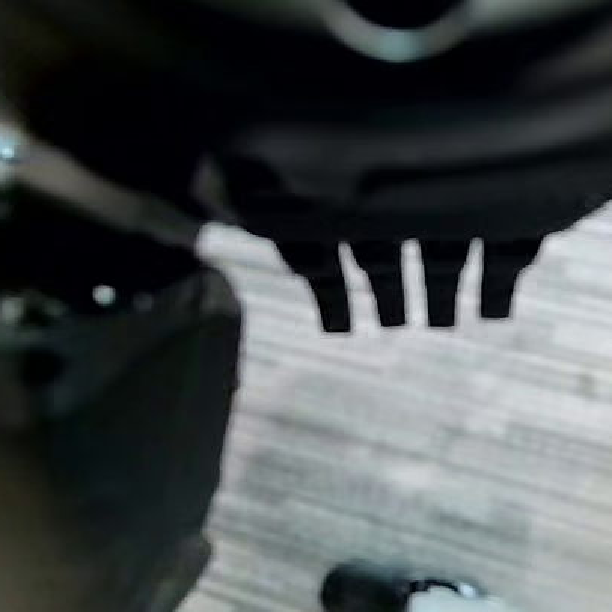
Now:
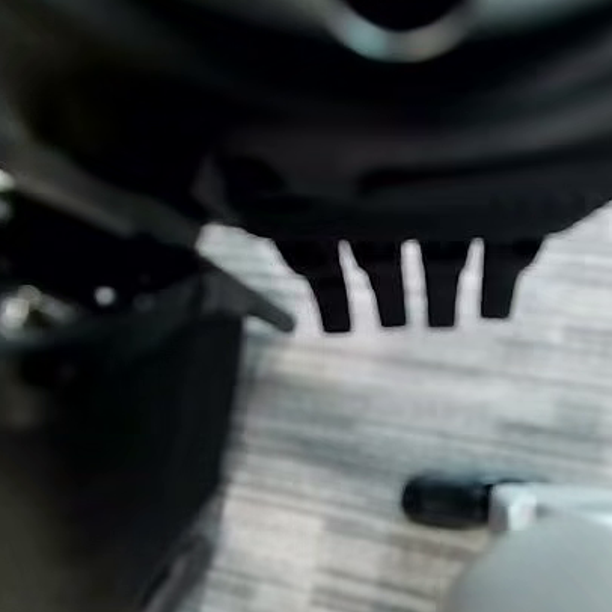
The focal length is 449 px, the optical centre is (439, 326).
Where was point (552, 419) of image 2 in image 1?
[486, 515]
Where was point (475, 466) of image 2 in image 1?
[403, 559]
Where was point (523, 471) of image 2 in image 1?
[452, 568]
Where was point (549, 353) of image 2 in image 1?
[490, 447]
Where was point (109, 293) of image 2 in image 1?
on the gripper
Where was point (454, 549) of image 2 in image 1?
out of view
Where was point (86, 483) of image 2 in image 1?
on the gripper
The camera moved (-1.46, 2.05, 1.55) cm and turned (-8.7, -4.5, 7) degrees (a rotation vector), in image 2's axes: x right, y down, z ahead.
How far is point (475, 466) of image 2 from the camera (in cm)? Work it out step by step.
Same point in image 1: (403, 559)
Lens distortion: small
Corrected for the turn = (403, 559) rotated by (8.7, 4.5, -7) degrees = (462, 479)
Shift in x = 462 - 475 = -13 px
Pixels from centre = 462 - 439 = 23 px
Depth = (focal length * move right - pixels from centre * move ahead) / shift = (449 * (-1.46) - 23 * 1.55) / (-13) = (-655.54 - 35.65) / (-13) = -691.19 / (-13) = 53.2 cm
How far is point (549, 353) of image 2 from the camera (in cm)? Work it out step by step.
Same point in image 1: (490, 447)
Lens distortion: small
Corrected for the turn = (490, 447) rotated by (8.7, 4.5, -7) degrees = (534, 368)
Shift in x = 534 - 549 = -15 px
Pixels from centre = 534 - 439 = 95 px
Depth = (focal length * move right - pixels from centre * move ahead) / shift = (449 * (-1.46) - 95 * 1.55) / (-15) = (-655.54 - 147.25) / (-15) = -802.79 / (-15) = 53.5 cm
